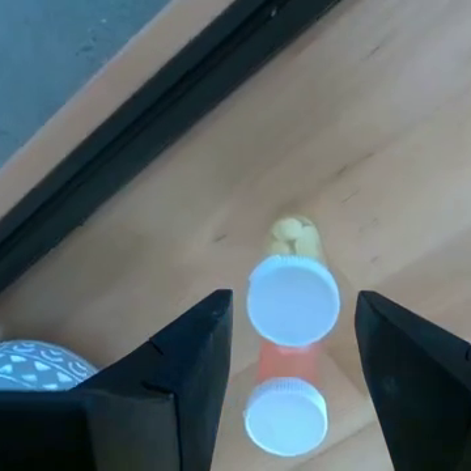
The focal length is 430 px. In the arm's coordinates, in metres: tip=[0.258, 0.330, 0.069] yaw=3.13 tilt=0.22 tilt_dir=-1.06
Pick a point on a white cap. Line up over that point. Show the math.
White cap: at (287, 404)
Spot straight below the gripper: (296, 306)
Offset right in the picture ~ -0.003 m
Offset up in the picture ~ -0.034 m
Picture right, in the arm's axes = (cos(yaw), sin(yaw)) = (cos(3.13), sin(3.13)) = (-1.000, 0.012)
Picture up, in the arm's axes = (-sin(yaw), cos(yaw)) = (-0.012, -1.000)
Move = offset right * picture right + offset up * picture up = -0.003 * (-1.000, 0.012) + (-0.034) * (-0.012, -1.000) = (0.003, 0.034) m
Target = tip + move = (0.258, 0.330) + (0.003, 0.034) = (0.261, 0.364) m
Length of the move = sqrt(0.003**2 + 0.034**2) = 0.034 m
Lined up already (within 0.02 m)? 0.034 >= 0.02, so no
